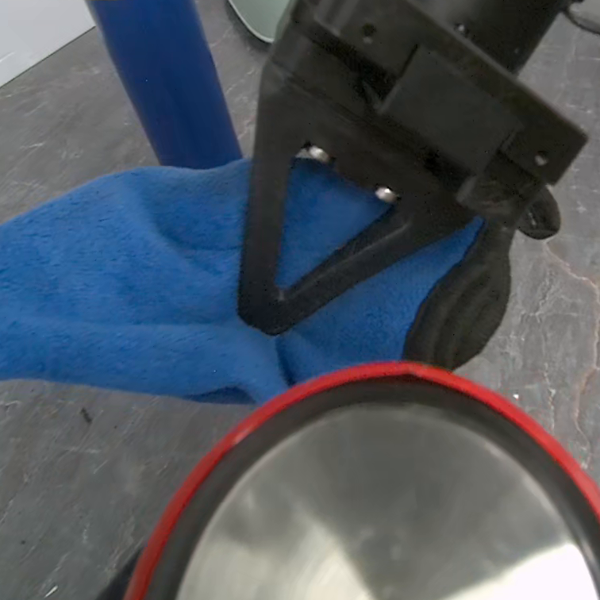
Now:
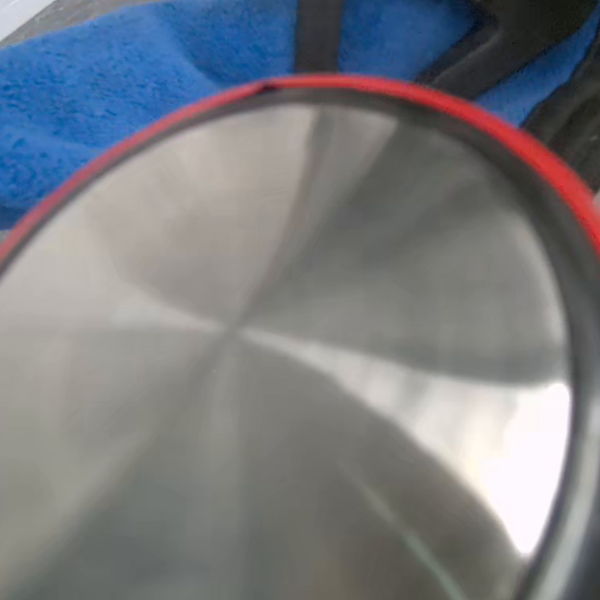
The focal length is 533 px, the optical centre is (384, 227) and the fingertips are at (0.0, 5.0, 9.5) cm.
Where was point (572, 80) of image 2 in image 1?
[464, 260]
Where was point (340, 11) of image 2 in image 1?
[283, 202]
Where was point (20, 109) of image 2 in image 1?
[11, 289]
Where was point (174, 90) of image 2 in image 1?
[143, 261]
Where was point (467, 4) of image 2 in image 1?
[382, 200]
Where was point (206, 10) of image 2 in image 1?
[171, 186]
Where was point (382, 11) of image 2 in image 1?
[317, 197]
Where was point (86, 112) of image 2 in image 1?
[67, 287]
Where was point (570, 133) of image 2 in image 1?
[464, 302]
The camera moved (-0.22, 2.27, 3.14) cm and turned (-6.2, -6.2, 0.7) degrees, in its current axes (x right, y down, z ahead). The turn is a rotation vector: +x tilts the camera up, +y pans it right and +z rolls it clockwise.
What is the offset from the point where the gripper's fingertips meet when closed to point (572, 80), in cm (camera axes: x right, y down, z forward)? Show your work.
Same point in image 1: (464, 260)
Lens distortion: small, but non-square pixels can throw off triangulation
Estimated depth: about 11.5 cm
Right of the camera: about 4.1 cm
Down from the camera: about -3.0 cm
Offset = (right, down, depth) - fingertips = (4.1, -3.0, 11.5) - (0.0, 5.0, 9.5) = (4.1, -8.0, 2.0) cm
Between the fingers? no
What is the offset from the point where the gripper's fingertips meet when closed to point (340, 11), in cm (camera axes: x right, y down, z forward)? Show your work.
Same point in image 1: (283, 202)
Lens distortion: small
Without the rotation = (283, 202) rotated by (6.2, 6.2, -0.7) degrees = (340, 145)
Shift in y = 145 - 11 = 134 px
Pixels from centre = 145 - 227 = -82 px
Depth = (focal length * move down - pixels from centre * move ahead) / shift = (533 * 2.27 - (-82) * 3.14) / 134 = (1209.91 - (-257.48)) / 134 = 1467.39 / 134 = 11.0 cm
Right of the camera: about -0.9 cm
Down from the camera: about -4.2 cm
Offset = (right, down, depth) - fingertips = (-0.9, -4.2, 11.0) - (0.0, 5.0, 9.5) = (-0.9, -9.2, 1.5) cm
Between the fingers? no
